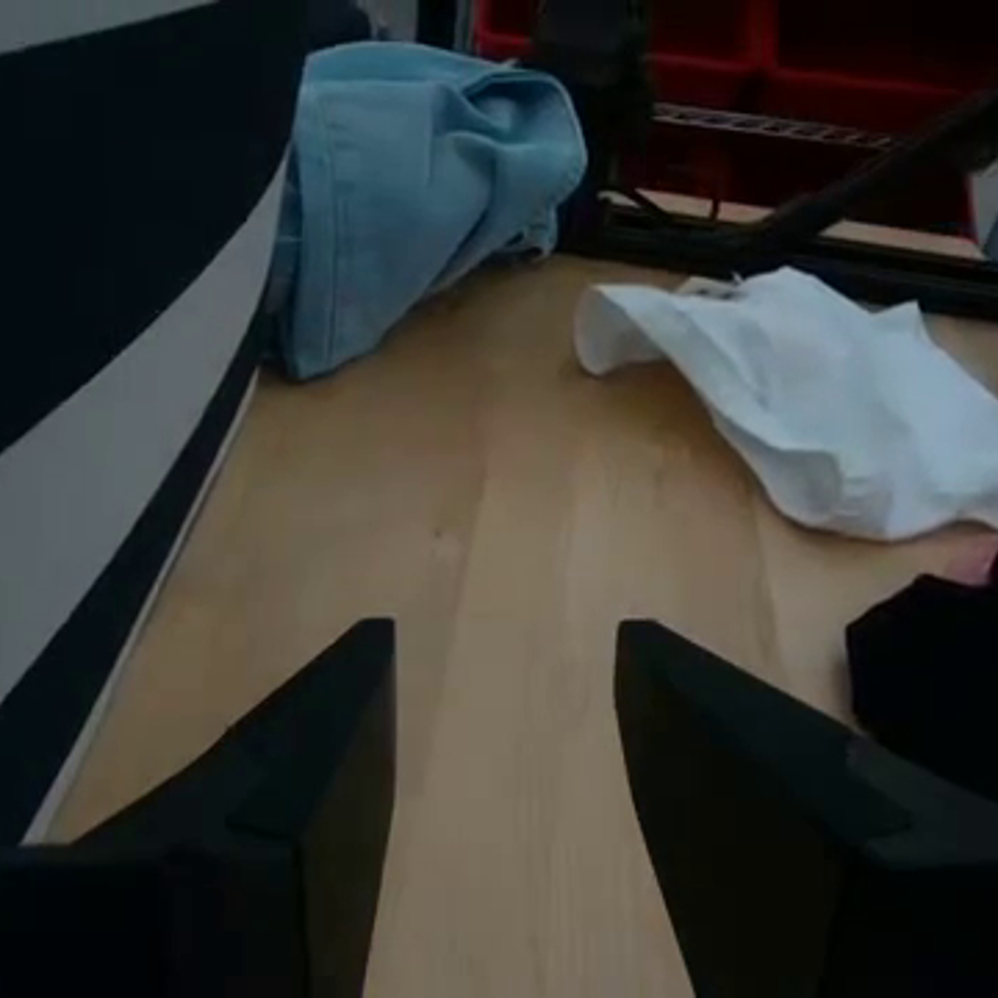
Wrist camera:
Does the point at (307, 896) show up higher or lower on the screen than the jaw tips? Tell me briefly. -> In the picture, the point at (307, 896) appears lower than the jaw tips.
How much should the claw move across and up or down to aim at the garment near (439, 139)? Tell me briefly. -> Shift 0.7 centimetres left and 7.8 centimetres up.
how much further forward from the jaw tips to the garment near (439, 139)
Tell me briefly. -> 42.9 centimetres.
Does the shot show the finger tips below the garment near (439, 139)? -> Yes.
